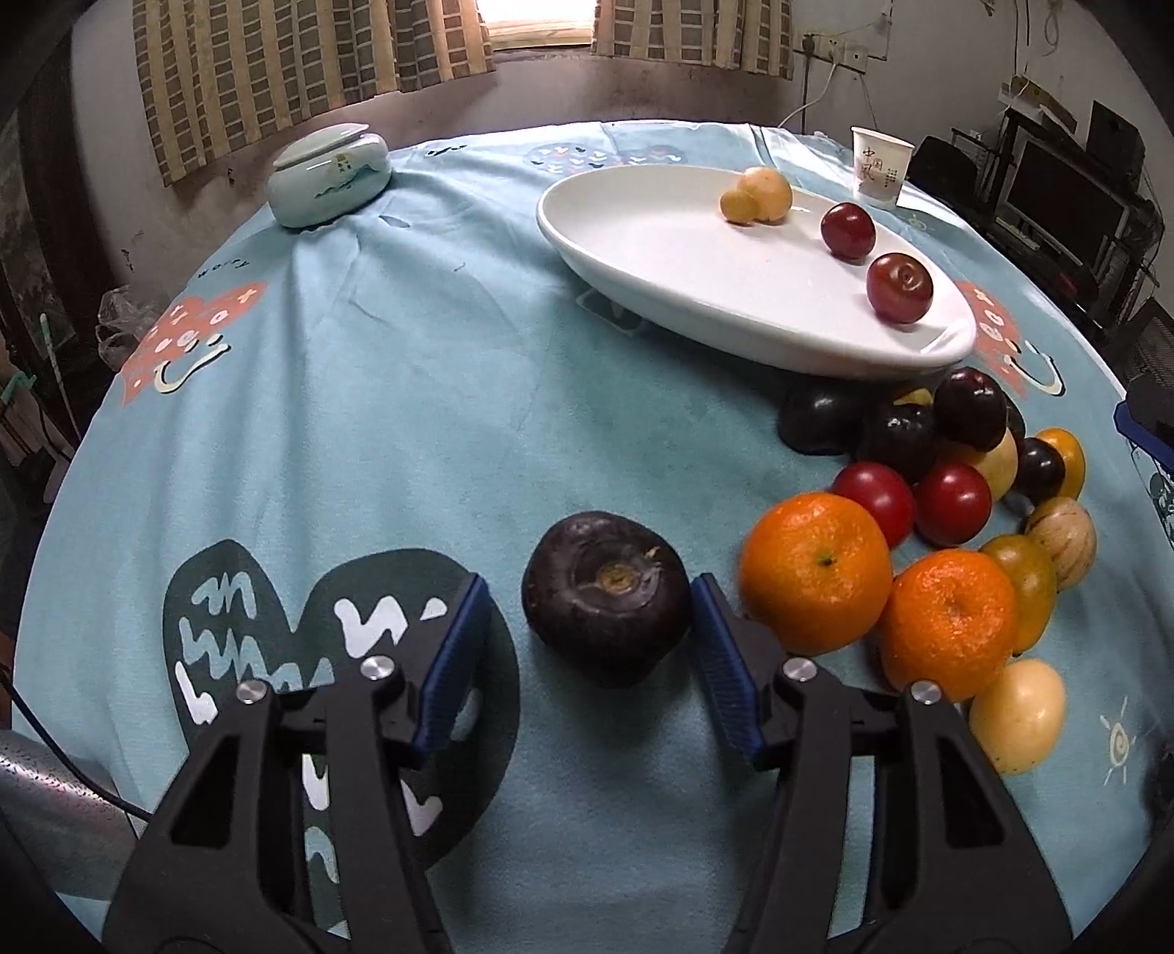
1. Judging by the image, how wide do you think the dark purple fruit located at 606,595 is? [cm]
About 4.5 cm across.
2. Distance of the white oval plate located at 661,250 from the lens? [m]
Estimated at 0.242 m.
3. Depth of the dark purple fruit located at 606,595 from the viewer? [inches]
Estimated at 4.3 in.
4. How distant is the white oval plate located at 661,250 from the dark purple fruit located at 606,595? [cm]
They're about 21.1 cm apart.
